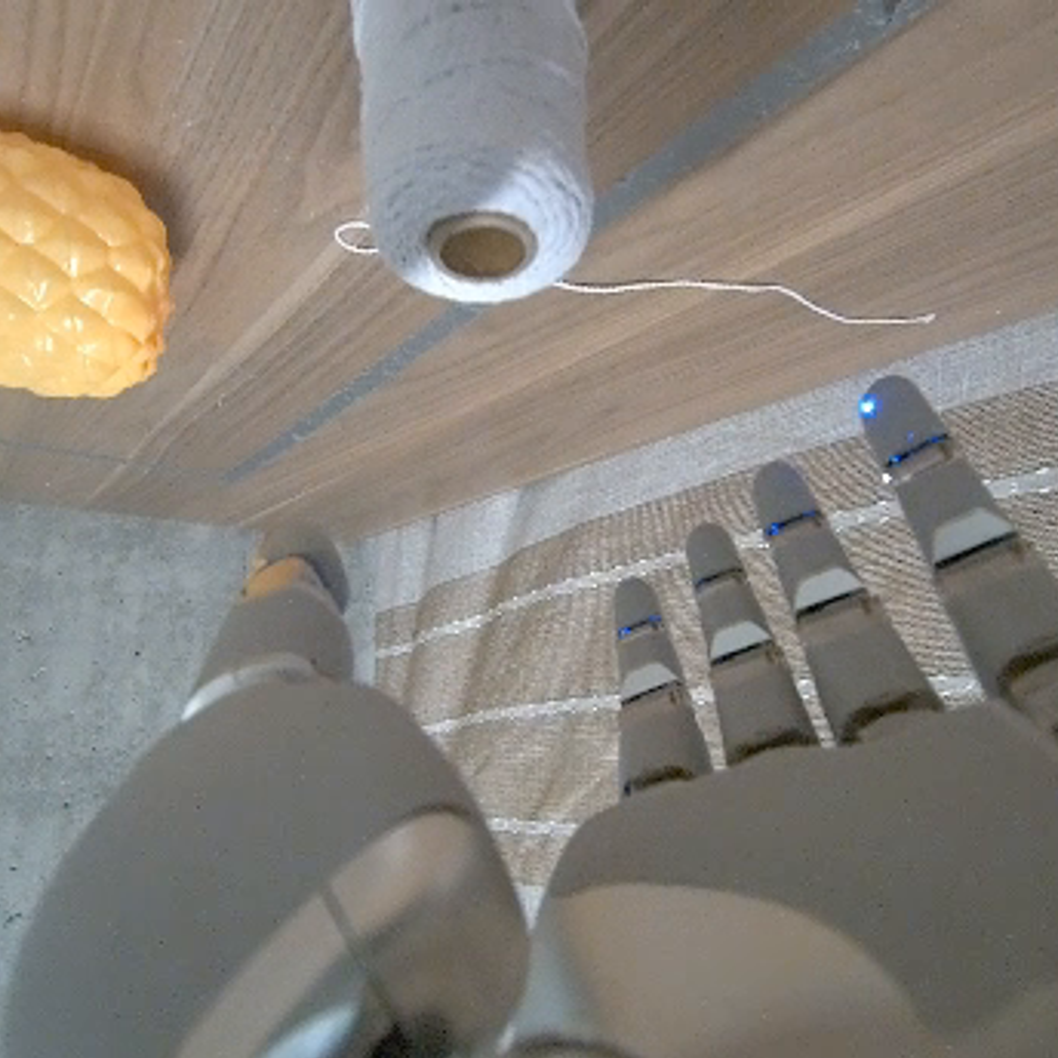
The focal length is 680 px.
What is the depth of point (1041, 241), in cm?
32.9
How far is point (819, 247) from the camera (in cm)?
33.1
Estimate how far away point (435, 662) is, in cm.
83.1
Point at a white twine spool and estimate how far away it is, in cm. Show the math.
Position in the image: (472, 63)
Edges: (365, 154), (584, 145)
Size in pixels = √((584 - 365)² + (154 - 145)²) = 219 px
True size ≈ 4.5 cm
Distance from the camera = focal length · true size / size in pixels = 680 · 4.5 / 219 = 14.0 cm
